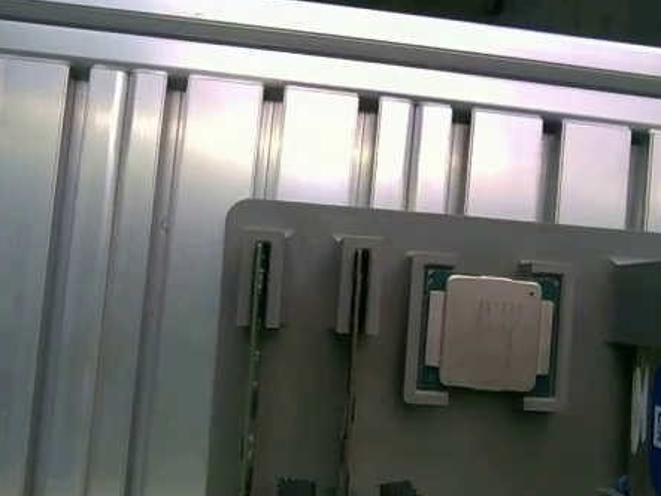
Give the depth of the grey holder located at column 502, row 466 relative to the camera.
about 9.2in
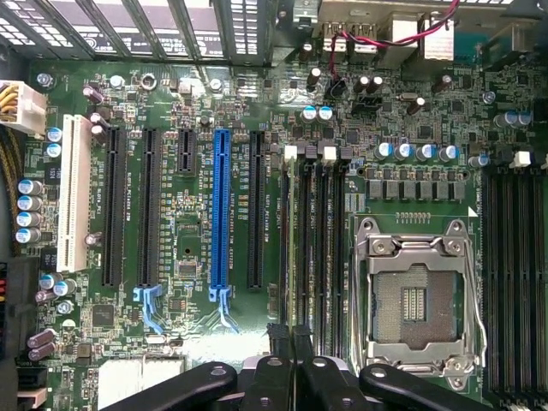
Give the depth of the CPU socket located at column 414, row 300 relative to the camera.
about 7.9in
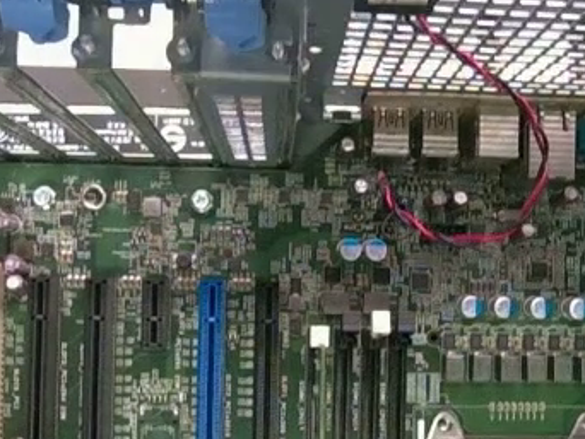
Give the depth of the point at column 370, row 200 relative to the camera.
about 10.2in
